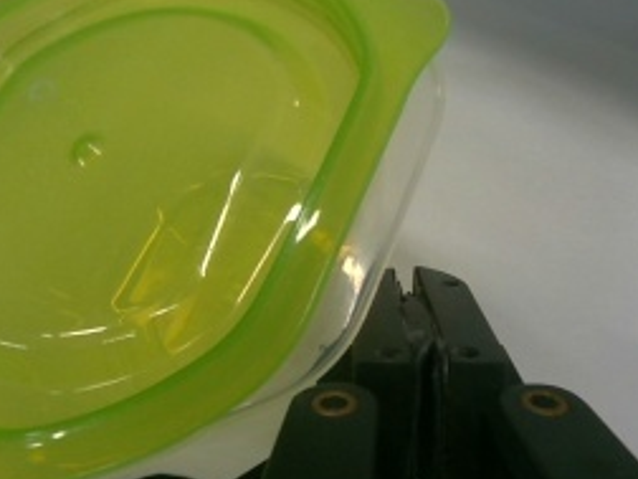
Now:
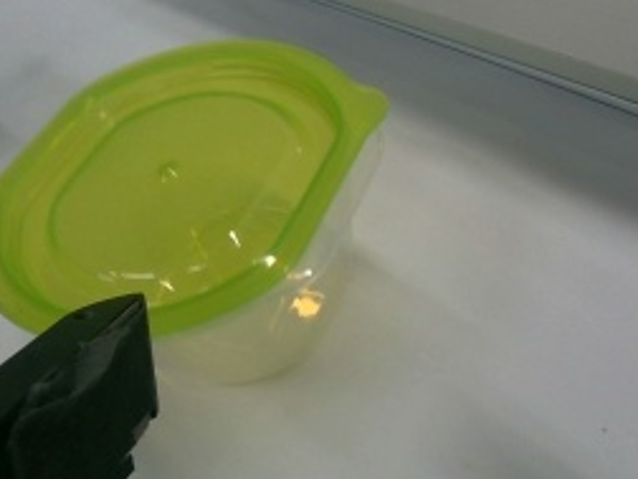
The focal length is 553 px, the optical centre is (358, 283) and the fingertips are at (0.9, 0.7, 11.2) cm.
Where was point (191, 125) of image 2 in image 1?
[122, 61]
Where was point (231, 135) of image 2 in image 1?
[182, 76]
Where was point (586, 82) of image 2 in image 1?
out of view
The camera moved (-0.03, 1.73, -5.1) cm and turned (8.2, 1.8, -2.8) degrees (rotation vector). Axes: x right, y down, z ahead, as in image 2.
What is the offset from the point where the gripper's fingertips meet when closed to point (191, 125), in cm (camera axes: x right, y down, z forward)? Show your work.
In image 1: (122, 61)
Lens distortion: small
Corrected for the turn = (122, 61) rotated by (-8.2, -1.8, 2.8) degrees = (122, 135)
Shift in x = 122 − 191 = -69 px
Pixels from centre = 122 − 358 = -236 px
Depth = (focal length × move right − pixels from centre × move ahead) / shift = (553 × (-0.03) − (-236) × (-5.1)) / (-69) = (-16.59 − 1203.6) / (-69) = -1220.19 / (-69) = 17.7 cm
Right of the camera = (x − centre x) × depth / focal length = (191 − 358) × 17.7 / 553 = -5.3 cm
Down from the camera = (y − centre y) × depth / focal length = (125 − 283) × 17.7 / 553 = -5.1 cm
Offset = (right, down, depth) − fingertips = (-5.3, -5.1, 17.7) − (0.9, 0.7, 11.2) = (-6.2, -5.8, 6.5) cm
Between the fingers? no
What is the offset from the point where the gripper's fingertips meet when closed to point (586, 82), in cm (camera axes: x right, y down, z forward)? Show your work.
In image 1: out of view, so can't triangulate
Depth ≈ 20.4 cm
Right of the camera = (x − centre x) × depth / focal length = (586 − 358) × 20.4 / 553 = 8.4 cm
Down from the camera = (y − centre y) × depth / focal length = (82 − 283) × 20.4 / 553 = -7.4 cm
Offset = (right, down, depth) − fingertips = (8.4, -7.4, 20.4) − (0.9, 0.7, 11.2) = (7.5, -8.1, 9.2) cm
Between the fingers? no
